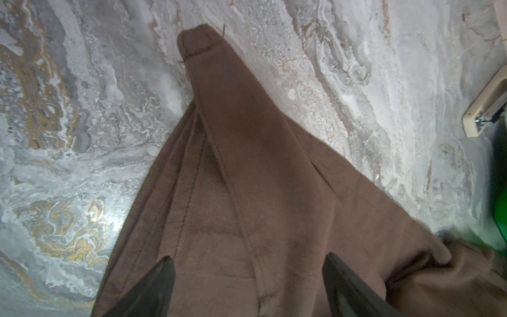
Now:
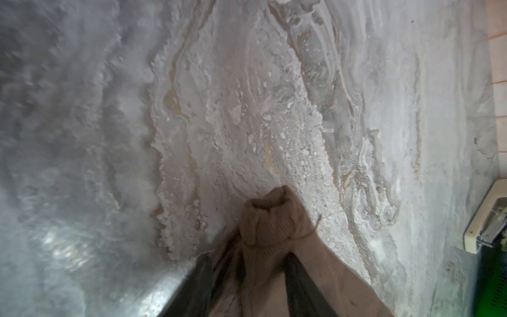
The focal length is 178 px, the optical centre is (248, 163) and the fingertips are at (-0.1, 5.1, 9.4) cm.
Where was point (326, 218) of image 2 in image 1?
[291, 61]
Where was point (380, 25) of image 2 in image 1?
out of view
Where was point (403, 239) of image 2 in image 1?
[380, 102]
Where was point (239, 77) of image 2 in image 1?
out of view
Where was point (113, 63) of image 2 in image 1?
out of view
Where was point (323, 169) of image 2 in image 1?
[282, 17]
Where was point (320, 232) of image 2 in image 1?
[286, 72]
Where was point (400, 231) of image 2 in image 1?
[375, 93]
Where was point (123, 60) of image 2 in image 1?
out of view
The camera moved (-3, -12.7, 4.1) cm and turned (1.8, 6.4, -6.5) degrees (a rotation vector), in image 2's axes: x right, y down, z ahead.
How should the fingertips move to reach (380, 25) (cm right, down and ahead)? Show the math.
In image 1: out of view, so can't triangulate
Depth by eye ≈ 14.8 cm
Right of the camera ≈ 11.0 cm
Down from the camera ≈ -10.8 cm
From the fingertips = (right, down, depth) − fingertips = (11.0, -10.8, 14.8) − (-0.1, 5.1, 9.4) = (11.1, -15.9, 5.4) cm
Is that point where the fingertips would close? no
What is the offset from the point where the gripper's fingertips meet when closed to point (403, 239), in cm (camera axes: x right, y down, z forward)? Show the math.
In image 1: (380, 102)
Lens distortion: small, but non-square pixels can throw off triangulation
Depth by eye ≈ 20.2 cm
Right of the camera ≈ 17.8 cm
Down from the camera ≈ 8.0 cm
From the fingertips = (right, down, depth) − fingertips = (17.8, 8.0, 20.2) − (-0.1, 5.1, 9.4) = (17.9, 2.9, 10.8) cm
Is that point where the fingertips would close? no
